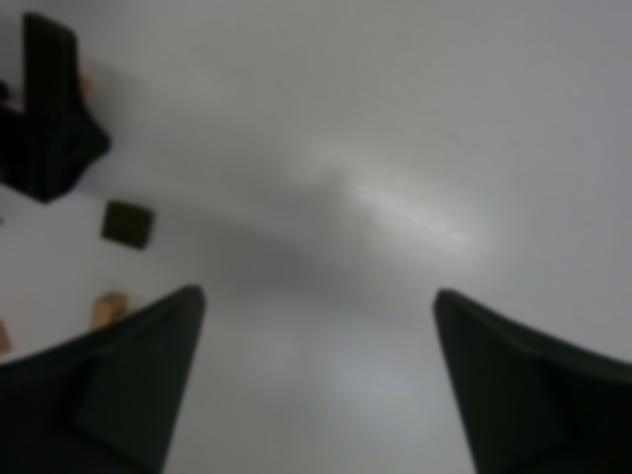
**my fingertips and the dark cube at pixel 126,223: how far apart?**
8.1 inches

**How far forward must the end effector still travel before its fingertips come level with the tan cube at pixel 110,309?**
2.8 inches

